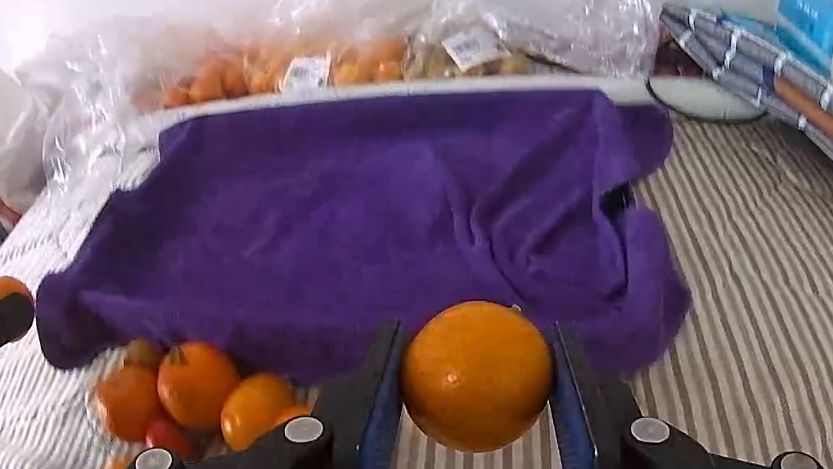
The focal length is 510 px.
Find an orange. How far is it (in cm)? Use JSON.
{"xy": [477, 372], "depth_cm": 9.7}
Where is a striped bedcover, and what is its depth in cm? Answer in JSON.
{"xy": [832, 294], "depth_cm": 22.7}
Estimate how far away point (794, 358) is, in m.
0.203
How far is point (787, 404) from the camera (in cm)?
18.5
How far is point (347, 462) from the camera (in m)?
0.072
